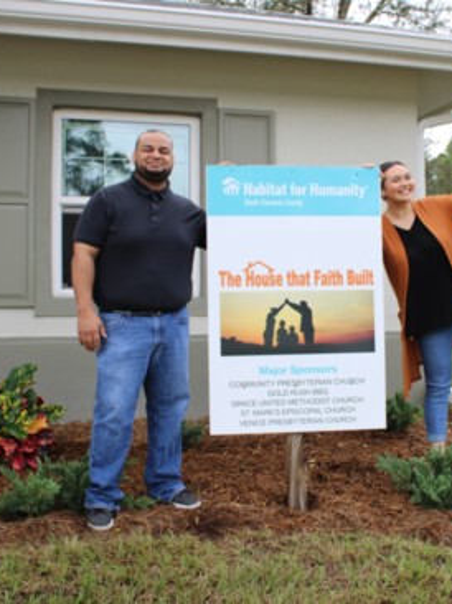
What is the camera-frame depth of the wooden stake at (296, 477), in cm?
345.7
